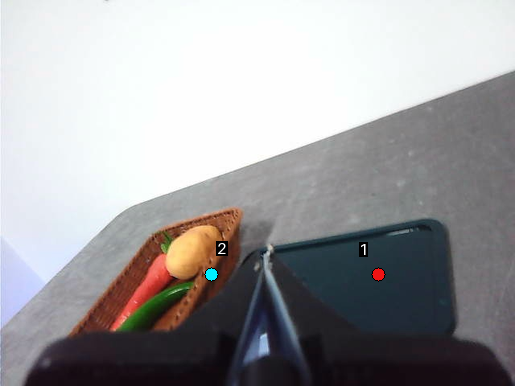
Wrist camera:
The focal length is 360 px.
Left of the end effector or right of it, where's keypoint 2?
left

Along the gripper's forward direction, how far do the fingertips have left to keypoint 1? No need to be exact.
22 centimeters

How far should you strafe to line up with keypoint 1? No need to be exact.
right: 12 centimeters

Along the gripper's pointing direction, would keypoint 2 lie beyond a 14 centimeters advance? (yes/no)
yes

